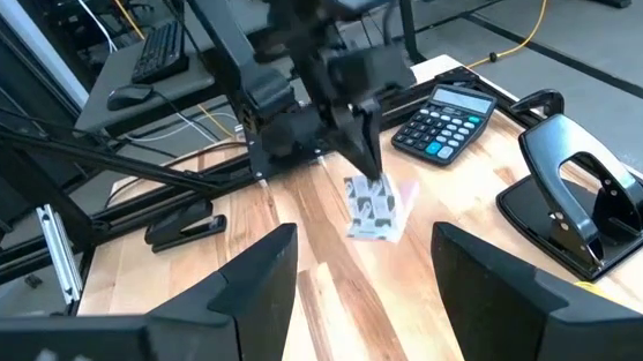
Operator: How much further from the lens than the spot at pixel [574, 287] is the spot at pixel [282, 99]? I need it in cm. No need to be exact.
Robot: by 49 cm
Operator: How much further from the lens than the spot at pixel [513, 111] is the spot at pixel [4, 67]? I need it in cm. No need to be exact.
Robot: by 188 cm
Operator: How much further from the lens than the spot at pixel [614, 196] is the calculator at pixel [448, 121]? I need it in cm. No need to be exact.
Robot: by 21 cm
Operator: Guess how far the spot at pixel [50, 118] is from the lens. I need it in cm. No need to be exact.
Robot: Roughly 268 cm.
